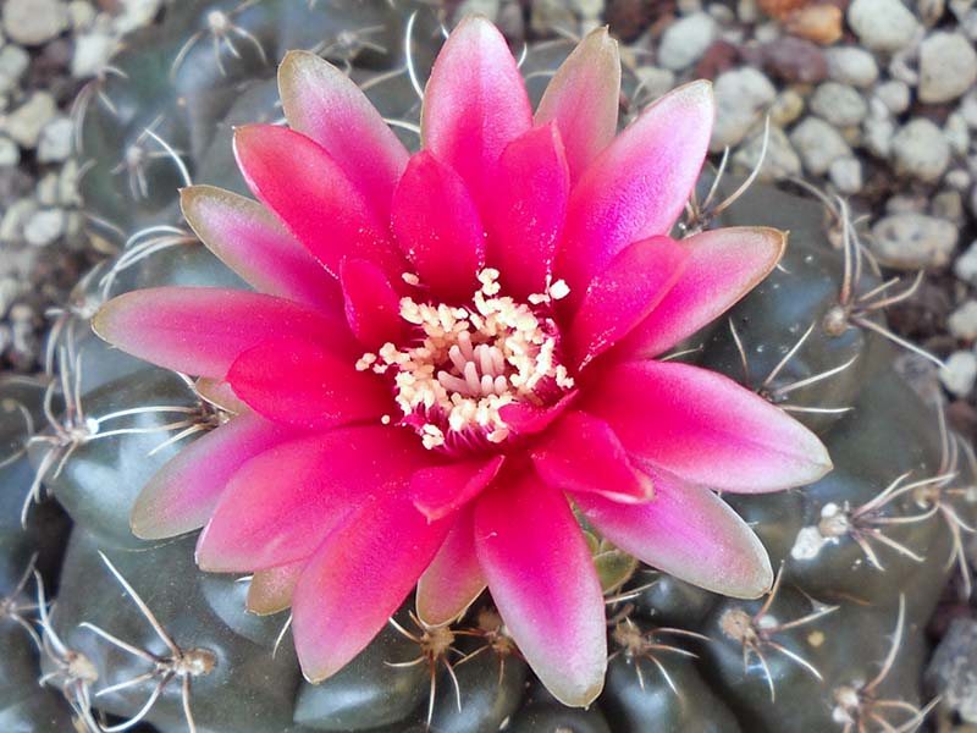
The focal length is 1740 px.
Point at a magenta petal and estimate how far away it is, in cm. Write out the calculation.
Position in the image: (207, 326)
Endpoints: (92, 326), (348, 331)
Size in the image = √((348 - 92)² + (331 - 326)²) = 256 px
Real size ≈ 1.6 cm
Depth = focal length × real size / size in the image = 1740 × 1.6 / 256 = 10.9 cm
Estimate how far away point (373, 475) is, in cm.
10.6
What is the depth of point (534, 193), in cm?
10.4
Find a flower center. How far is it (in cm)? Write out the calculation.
Position in the image: (474, 364)
Endpoints: (386, 418), (557, 328)
Size in the image = √((557 - 386)² + (418 - 328)²) = 193 px
Real size ≈ 1.2 cm
Depth = focal length × real size / size in the image = 1740 × 1.2 / 193 = 10.8 cm
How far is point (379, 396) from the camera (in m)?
0.110
